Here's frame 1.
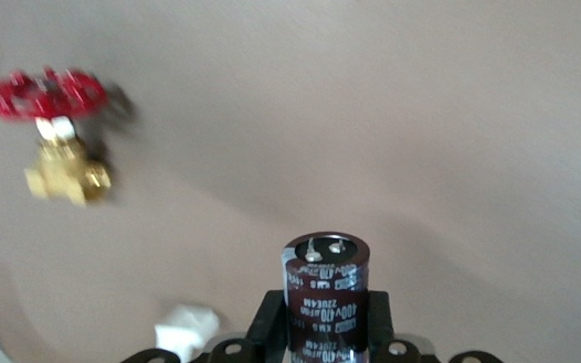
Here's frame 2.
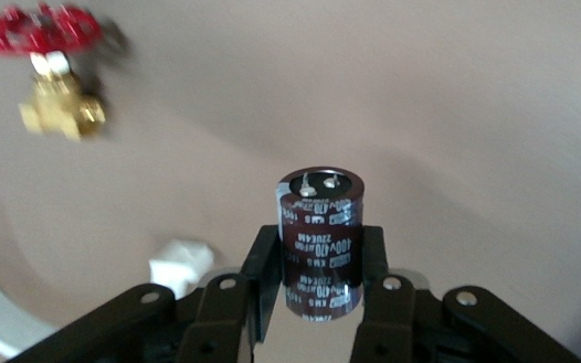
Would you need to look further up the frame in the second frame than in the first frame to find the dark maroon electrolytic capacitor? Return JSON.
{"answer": "yes"}
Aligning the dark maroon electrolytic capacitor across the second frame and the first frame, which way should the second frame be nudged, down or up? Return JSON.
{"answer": "down"}
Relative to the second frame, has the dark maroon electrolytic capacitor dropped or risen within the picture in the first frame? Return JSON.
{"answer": "dropped"}
